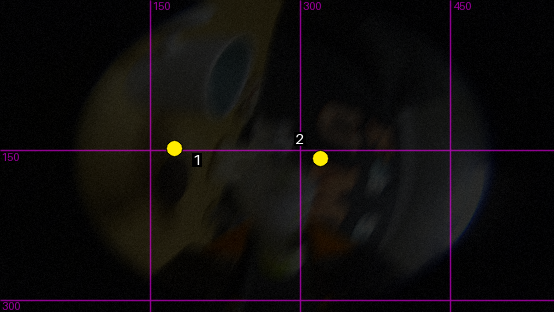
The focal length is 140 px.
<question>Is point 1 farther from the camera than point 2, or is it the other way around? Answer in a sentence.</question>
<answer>It's point 2.</answer>
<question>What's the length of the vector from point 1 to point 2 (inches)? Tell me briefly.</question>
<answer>Roughly 24.3 inches.</answer>
